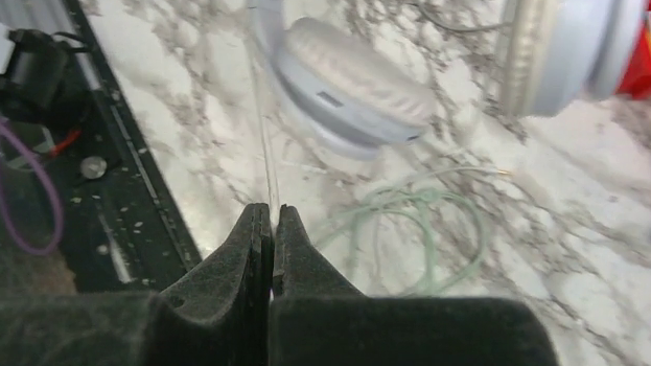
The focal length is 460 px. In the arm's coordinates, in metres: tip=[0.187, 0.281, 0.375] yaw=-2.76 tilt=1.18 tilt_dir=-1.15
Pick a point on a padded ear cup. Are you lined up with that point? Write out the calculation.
Padded ear cup: pixel (346, 64)
Spot straight below the gripper: (323, 272)
Gap right in the image ~ 0.028 m
Gap up in the image ~ 0.085 m
Image right, in the arm's axes = (cos(yaw), sin(yaw)) = (cos(-2.76), sin(-2.76)) = (-0.928, -0.372)
Image up, in the arm's axes = (-sin(yaw), cos(yaw)) = (0.372, -0.928)
Move = gap right * image right + gap up * image up = 0.028 * (-0.928, -0.372) + 0.085 * (0.372, -0.928) = (0.006, -0.089) m
Goal = tip + move = (0.187, 0.281) + (0.006, -0.089) = (0.193, 0.192) m
Length of the move = sqrt(0.006**2 + (-0.089)**2) = 0.089 m
Lined up (within 0.02 m)? 0.089 >= 0.02, so no
